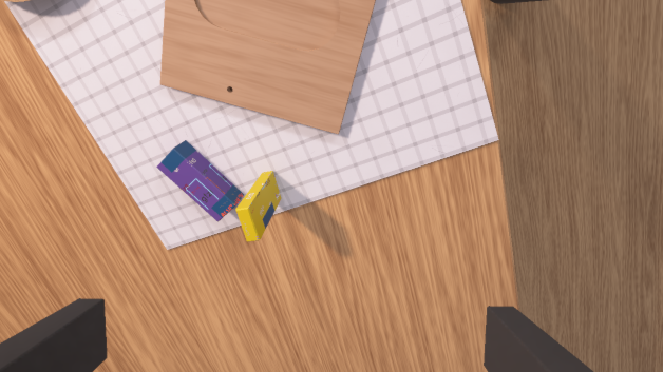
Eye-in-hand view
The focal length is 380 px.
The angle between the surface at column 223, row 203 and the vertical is 89°.
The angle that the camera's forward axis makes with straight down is 25°.
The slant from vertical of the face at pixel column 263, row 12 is 90°.
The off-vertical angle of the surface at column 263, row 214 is 0°.
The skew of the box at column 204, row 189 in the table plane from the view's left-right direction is 46°.
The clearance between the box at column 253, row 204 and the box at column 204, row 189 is 0.023 m.
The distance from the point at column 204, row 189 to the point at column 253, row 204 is 0.066 m.
